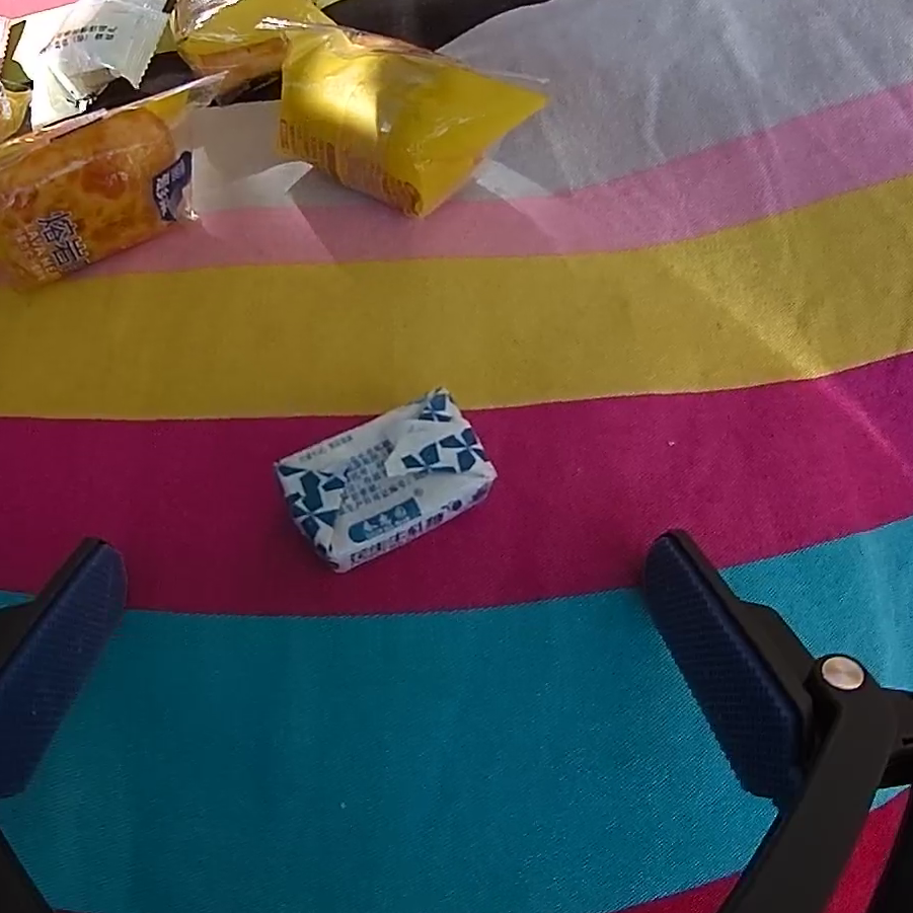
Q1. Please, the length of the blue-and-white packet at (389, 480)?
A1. That's around 37 mm.

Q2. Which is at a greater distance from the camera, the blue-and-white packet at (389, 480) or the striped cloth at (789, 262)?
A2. That's the striped cloth.

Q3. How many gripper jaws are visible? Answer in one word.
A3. Two

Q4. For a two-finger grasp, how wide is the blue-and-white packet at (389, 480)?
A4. Something like 23 mm.

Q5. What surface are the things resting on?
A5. A colourful striped cloth

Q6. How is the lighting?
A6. Bright light falls on the top of the scene, while the lower part is more shaded.

